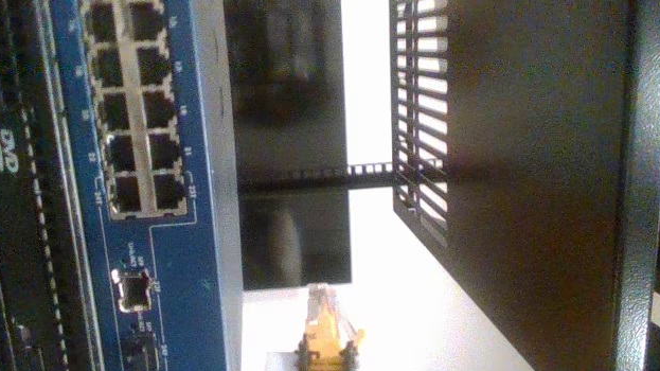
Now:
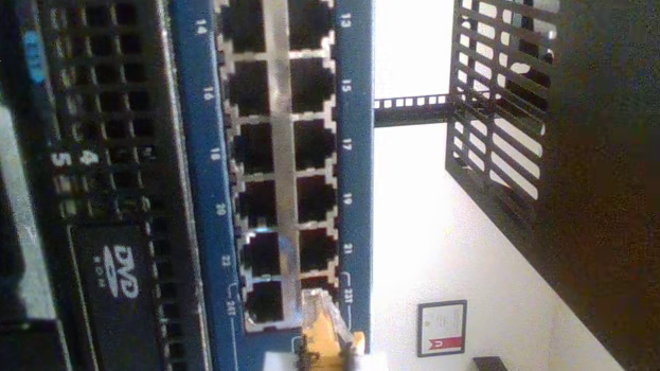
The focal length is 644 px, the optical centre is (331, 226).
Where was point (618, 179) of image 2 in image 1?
[490, 174]
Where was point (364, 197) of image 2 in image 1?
[195, 109]
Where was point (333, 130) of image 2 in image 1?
[167, 56]
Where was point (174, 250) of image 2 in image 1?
[44, 136]
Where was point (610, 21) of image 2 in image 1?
[477, 45]
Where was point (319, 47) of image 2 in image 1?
out of view
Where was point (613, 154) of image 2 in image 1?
[486, 153]
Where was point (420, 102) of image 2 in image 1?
[388, 167]
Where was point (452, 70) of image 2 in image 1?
[395, 121]
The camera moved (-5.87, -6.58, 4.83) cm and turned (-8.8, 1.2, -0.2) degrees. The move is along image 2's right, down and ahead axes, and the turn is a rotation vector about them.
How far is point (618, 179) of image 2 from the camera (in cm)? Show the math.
Match in image 1: (490, 174)
Lens distortion: small
Corrected for the turn = (490, 174) rotated by (8.8, -1.2, 0.2) degrees = (480, 73)
Parallax in x = 480 - 618 = -138 px
Pixels from centre = 480 - 331 = 149 px
Depth = (focal length × move right - pixels from centre × move ahead) / parallax = (644 × (-5.87) - 149 × 4.83) / (-138) = (-3780.28 - 719.67) / (-138) = -4499.95 / (-138) = 32.6 cm
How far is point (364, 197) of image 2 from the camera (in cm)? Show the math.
Match in image 1: (195, 109)
Lens distortion: small
Corrected for the turn = (195, 109) rotated by (8.8, -1.2, 0.2) degrees = (175, 2)
Parallax in y = 2 - 197 = -195 px
Pixels from centre = 2 - 226 = -224 px
Depth = (focal length × move down - pixels from centre × move ahead) / parallax = (644 × (-6.58) - (-224) × 4.83) / (-195) = (-4237.52 - (-1081.92)) / (-195) = -3155.6 / (-195) = 16.2 cm
